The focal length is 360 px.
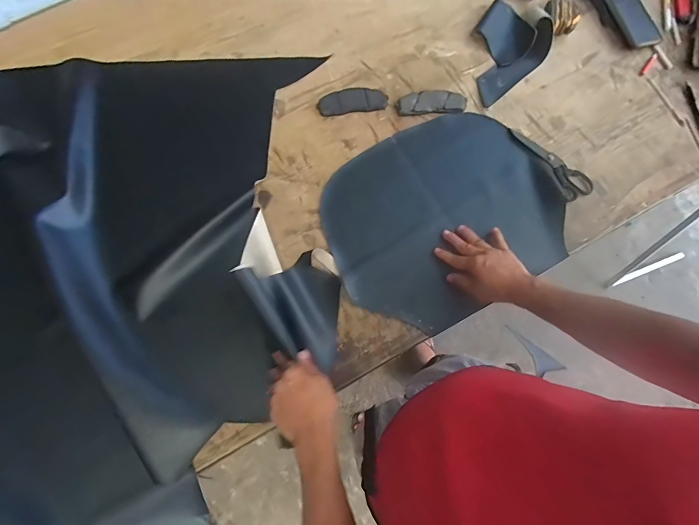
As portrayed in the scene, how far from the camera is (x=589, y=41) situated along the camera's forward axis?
2.648ft

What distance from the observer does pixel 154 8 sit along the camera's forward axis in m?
0.84

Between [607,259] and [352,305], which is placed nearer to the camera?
[352,305]

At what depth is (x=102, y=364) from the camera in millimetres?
582

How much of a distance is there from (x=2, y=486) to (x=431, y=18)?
1194 millimetres

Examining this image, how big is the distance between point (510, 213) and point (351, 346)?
396 millimetres

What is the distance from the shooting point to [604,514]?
18.2 cm

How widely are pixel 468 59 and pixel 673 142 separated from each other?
45.1cm

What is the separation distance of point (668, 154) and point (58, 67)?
1.28 metres

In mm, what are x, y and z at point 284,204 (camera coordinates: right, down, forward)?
(-125, -110, 708)

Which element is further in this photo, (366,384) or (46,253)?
(366,384)

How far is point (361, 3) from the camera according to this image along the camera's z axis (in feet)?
2.79

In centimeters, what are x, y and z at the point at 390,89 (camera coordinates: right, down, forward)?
(9.1, -37.3, 79.6)

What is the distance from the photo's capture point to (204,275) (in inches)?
25.07

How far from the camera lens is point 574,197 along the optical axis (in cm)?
69.4

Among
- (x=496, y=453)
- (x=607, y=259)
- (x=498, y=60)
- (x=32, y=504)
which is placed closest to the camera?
(x=496, y=453)

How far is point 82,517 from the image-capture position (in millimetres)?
537

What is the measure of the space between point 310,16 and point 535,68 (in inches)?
20.41

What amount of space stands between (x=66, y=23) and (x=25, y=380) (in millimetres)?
771

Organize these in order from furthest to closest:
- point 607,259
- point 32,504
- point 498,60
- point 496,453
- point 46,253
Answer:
point 607,259, point 498,60, point 46,253, point 32,504, point 496,453

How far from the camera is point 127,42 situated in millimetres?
812

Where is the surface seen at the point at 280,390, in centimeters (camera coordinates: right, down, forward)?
(-9.2, 17.5, 48.3)

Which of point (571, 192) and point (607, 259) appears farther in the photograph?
point (607, 259)
